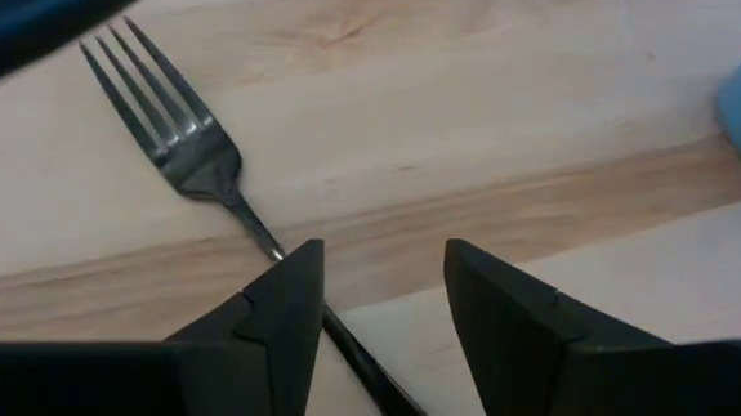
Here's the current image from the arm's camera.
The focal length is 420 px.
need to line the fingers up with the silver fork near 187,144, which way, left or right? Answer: Left.
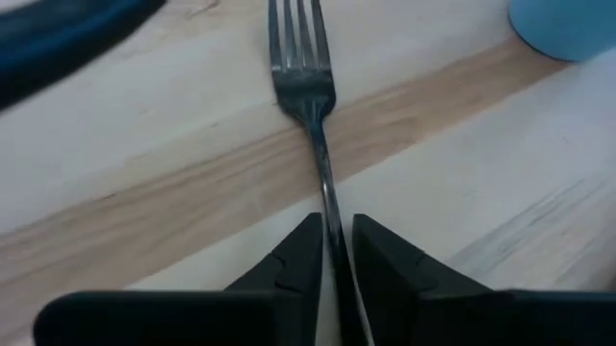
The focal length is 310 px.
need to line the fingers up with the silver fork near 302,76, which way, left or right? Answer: Left.
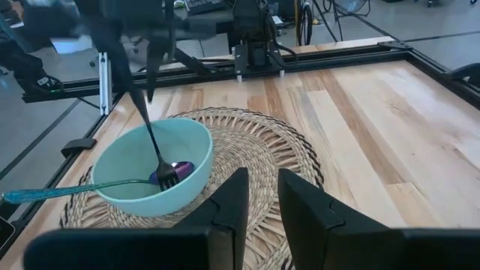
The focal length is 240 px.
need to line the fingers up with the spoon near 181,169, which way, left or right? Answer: Left.
